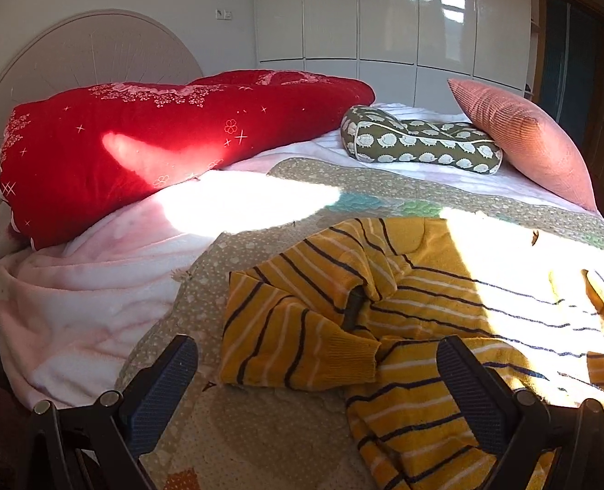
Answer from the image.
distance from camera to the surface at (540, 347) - 21.8 centimetres.
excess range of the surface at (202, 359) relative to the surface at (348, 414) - 5.1 centimetres.
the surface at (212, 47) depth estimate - 149.4 centimetres.
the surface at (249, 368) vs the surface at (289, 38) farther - The surface at (289, 38).
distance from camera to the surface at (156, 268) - 36.3 centimetres.
